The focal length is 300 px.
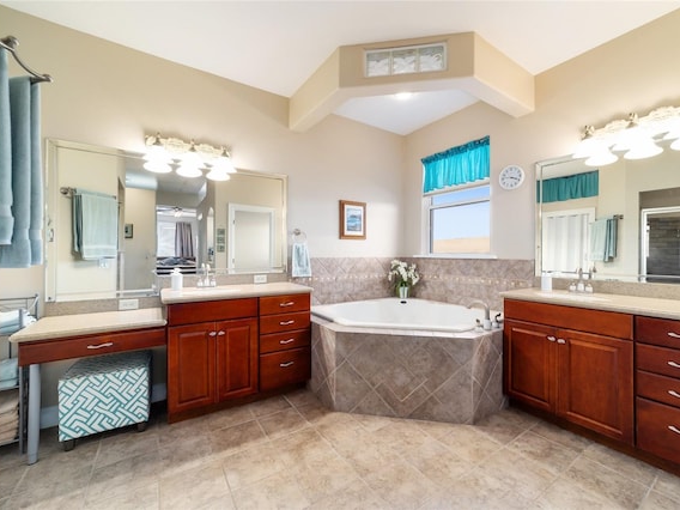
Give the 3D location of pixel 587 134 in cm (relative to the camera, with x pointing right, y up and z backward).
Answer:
(193, 94, -224)

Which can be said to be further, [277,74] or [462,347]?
[277,74]

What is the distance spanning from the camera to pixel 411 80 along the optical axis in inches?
86.0

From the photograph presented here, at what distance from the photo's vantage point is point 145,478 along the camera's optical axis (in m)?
1.68

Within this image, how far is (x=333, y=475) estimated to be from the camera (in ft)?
5.39

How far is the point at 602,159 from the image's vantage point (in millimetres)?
2198

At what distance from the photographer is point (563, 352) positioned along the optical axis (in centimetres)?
194

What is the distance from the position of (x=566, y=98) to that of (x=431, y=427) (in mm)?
2805

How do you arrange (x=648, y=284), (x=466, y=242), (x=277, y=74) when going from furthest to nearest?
(x=466, y=242) > (x=277, y=74) > (x=648, y=284)

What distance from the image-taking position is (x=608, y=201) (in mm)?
2212

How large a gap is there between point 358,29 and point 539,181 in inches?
76.6

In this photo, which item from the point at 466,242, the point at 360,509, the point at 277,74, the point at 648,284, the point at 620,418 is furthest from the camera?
the point at 466,242

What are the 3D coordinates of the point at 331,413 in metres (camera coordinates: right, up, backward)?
(-0.06, -1.20, -2.28)

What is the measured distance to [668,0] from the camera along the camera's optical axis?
1.80 m

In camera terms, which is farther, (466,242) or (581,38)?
(466,242)

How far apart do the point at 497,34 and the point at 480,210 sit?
1.58 meters

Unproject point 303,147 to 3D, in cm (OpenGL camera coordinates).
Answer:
(-37, 114, -323)

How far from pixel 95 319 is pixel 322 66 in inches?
100

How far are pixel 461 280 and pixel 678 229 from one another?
65.6 inches

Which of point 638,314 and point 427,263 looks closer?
point 638,314

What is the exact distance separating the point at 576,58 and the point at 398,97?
57.9 inches

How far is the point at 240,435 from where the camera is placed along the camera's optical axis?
6.73ft

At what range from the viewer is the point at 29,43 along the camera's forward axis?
7.11 ft
